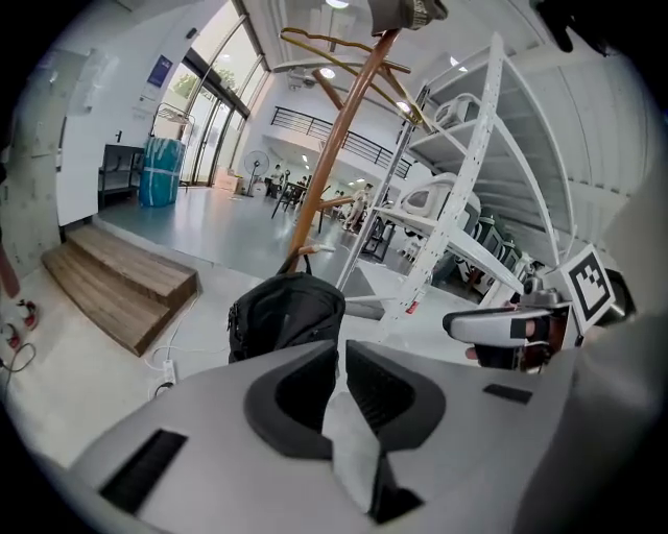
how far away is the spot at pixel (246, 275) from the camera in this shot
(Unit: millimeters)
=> 1057 mm.
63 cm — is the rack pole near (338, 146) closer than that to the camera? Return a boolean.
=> True
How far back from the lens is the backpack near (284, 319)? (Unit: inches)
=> 13.7 in.
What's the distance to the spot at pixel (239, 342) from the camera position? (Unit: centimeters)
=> 25.8 cm.
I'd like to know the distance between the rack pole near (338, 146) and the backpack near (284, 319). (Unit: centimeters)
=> 39.5 cm.
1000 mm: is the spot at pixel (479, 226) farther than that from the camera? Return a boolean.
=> False
